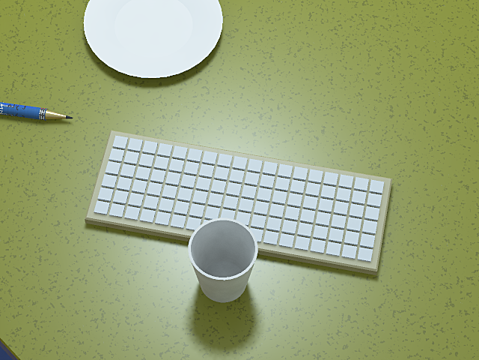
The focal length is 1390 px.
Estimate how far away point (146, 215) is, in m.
1.685
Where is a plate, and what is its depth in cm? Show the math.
Position in the image: (153, 34)
Endpoints: (87, 39), (218, 39)
Apparent size = 218 - 87 = 131 px
Actual size: about 17.1 cm
Distance = focal length * actual size / apparent size = 1390 * 17.1 / 131 = 181.4 cm
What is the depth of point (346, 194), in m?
1.701
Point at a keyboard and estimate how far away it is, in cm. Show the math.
Position in the image: (244, 193)
Endpoints: (97, 176), (384, 227)
Apparent size = sqrt((384 - 97)^2 + (227 - 176)^2) = 291 px
Actual size: about 35.7 cm
Distance = focal length * actual size / apparent size = 1390 * 35.7 / 291 = 170.5 cm
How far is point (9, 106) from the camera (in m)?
1.765
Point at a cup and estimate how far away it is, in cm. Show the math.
Position in the image: (223, 257)
Endpoints: (211, 220), (240, 295)
Apparent size = sqrt((240 - 211)^2 + (295 - 220)^2) = 80 px
Actual size: about 9.7 cm
Distance = focal length * actual size / apparent size = 1390 * 9.7 / 80 = 168.5 cm
